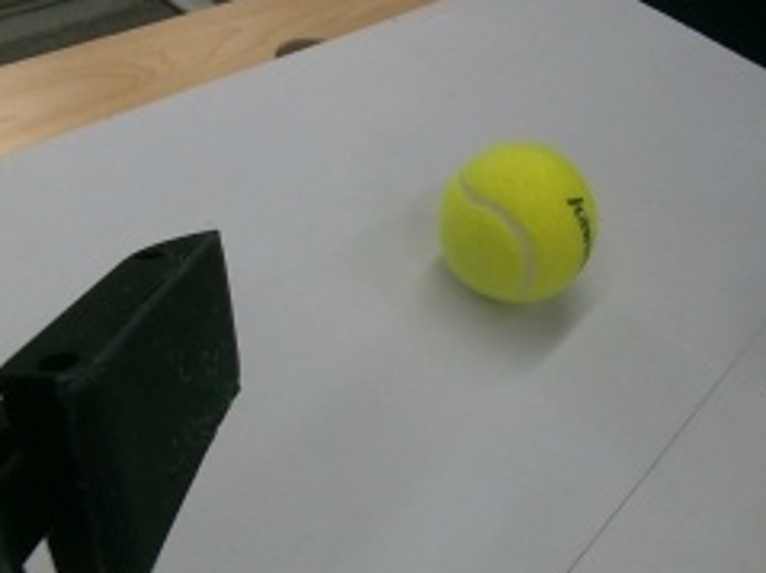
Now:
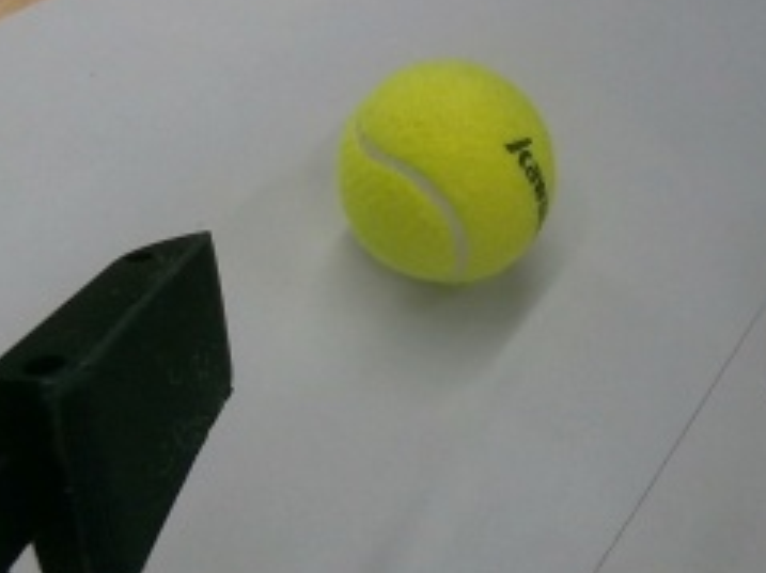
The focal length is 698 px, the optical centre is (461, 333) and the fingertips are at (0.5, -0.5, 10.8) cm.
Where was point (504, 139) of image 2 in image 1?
[566, 196]
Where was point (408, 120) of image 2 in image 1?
[500, 177]
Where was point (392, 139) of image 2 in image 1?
[488, 188]
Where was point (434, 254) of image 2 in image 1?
[508, 274]
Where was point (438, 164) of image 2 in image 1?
[520, 207]
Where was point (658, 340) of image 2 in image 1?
[668, 360]
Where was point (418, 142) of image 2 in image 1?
[506, 192]
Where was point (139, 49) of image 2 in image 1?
[278, 124]
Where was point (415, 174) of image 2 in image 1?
[503, 213]
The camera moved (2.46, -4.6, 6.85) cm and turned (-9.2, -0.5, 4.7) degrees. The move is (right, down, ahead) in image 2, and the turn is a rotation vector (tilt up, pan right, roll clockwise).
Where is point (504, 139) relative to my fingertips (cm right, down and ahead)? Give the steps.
Same point in image 1: (566, 196)
Lens distortion: small
With the camera's turn undone = (566, 196) rotated by (9.2, 0.5, -4.7) degrees = (560, 66)
Disparity in y = 66 - 139 = -73 px
Pixels from centre = 66 - 333 = -267 px
Depth = (focal length * move down - pixels from centre * move ahead) / disparity = (698 * (-4.6) - (-267) * 6.85) / (-73) = (-3210.8 - (-1828.95)) / (-73) = -1381.85 / (-73) = 18.9 cm
Right of the camera = (x - centre x) * depth / focal length = (504 - 461) * 18.9 / 698 = 1.2 cm
Down from the camera = (y - centre y) * depth / focal length = (139 - 333) * 18.9 / 698 = -5.3 cm
Offset = (right, down, depth) - fingertips = (1.2, -5.3, 18.9) - (0.5, -0.5, 10.8) = (0.7, -4.8, 8.1) cm
Between the fingers? no
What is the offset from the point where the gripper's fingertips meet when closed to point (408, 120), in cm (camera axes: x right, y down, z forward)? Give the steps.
Same point in image 1: (500, 177)
Lens distortion: small
With the camera's turn undone = (500, 177) rotated by (9.2, 0.5, -4.7) degrees = (490, 51)
Disparity in x = 490 - 408 = 82 px
Pixels from centre = 490 - 461 = 29 px
Depth = (focal length * move right - pixels from centre * move ahead) / disparity = (698 * 2.46 - 29 * 6.85) / 82 = (1717.08 - 198.65) / 82 = 1518.43 / 82 = 18.5 cm
Right of the camera = (x - centre x) * depth / focal length = (408 - 461) * 18.5 / 698 = -1.4 cm
Down from the camera = (y - centre y) * depth / focal length = (120 - 333) * 18.5 / 698 = -5.6 cm
Offset = (right, down, depth) - fingertips = (-1.4, -5.6, 18.5) - (0.5, -0.5, 10.8) = (-1.9, -5.1, 7.7) cm
Between the fingers? no
